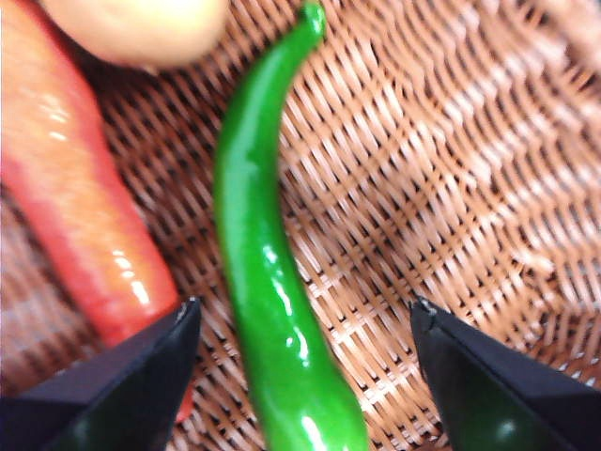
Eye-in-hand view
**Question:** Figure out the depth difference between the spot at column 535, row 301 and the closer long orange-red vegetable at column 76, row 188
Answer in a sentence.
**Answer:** It's 3.7 cm farther away.

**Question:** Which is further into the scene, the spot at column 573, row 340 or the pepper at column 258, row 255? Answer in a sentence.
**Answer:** The spot at column 573, row 340 is farther.

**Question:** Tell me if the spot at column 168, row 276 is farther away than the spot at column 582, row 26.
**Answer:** Yes.

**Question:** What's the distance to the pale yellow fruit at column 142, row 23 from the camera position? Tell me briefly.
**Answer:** About 12.6 cm.

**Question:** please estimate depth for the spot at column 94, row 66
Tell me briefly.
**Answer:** Roughly 15.2 cm.

